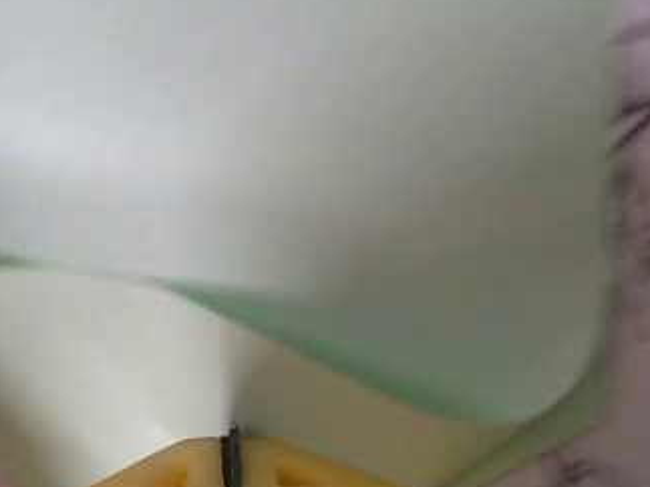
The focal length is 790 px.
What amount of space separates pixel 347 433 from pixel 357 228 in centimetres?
2.3

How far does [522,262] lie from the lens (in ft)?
0.218

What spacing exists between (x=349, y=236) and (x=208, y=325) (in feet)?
0.078

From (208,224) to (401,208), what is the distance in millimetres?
25

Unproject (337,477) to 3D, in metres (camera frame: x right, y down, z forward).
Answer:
(0.001, 0.023, 0.081)

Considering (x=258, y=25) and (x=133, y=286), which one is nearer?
(x=258, y=25)

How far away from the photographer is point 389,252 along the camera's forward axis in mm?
74

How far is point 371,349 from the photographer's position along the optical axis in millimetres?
79

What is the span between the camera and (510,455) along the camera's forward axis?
0.074 meters

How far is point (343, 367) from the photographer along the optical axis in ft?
0.268

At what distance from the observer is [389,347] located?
78 millimetres

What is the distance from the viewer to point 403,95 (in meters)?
0.068

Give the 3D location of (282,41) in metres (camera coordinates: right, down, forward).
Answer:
(-0.004, -0.019, 0.073)

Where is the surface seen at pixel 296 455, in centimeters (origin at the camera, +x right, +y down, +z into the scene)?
(-0.3, 2.2, 8.6)

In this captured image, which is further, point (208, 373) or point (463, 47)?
point (208, 373)

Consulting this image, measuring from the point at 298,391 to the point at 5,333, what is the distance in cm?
5.8

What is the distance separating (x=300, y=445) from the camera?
0.289 feet

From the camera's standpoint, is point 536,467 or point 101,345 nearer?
point 536,467

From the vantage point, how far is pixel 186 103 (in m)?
0.083

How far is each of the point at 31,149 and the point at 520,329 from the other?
6.9cm

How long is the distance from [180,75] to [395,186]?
2.8cm
